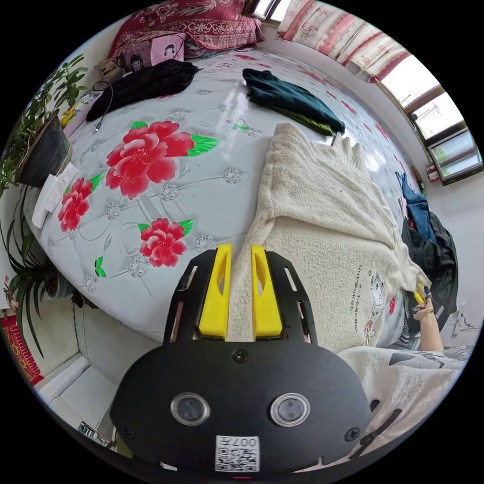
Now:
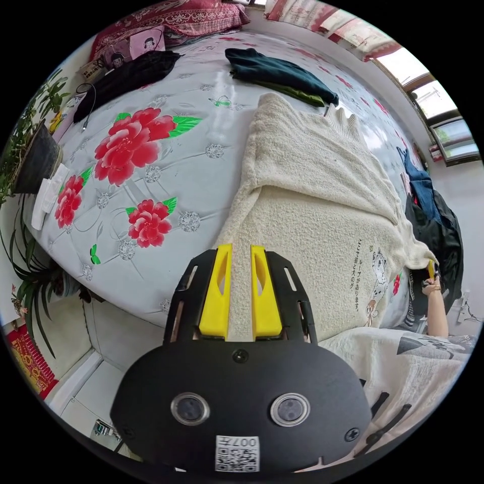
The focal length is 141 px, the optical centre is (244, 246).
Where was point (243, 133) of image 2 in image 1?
[260, 161]
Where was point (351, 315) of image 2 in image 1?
[350, 336]
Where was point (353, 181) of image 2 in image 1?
[356, 211]
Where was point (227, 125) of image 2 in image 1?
[244, 151]
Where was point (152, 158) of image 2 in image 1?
[169, 175]
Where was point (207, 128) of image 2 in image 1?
[225, 151]
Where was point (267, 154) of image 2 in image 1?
[283, 185]
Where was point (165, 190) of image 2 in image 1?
[181, 211]
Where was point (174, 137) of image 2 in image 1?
[193, 157]
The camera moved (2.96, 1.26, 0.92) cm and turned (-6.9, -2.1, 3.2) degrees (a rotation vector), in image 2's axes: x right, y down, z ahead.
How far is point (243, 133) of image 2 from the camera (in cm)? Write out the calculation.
Match in image 1: (260, 161)
Lens distortion: too large to triangulate
Depth ~ 21.2 cm
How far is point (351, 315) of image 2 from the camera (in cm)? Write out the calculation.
Match in image 1: (350, 336)
Lens distortion: too large to triangulate
Depth ~ 22.6 cm
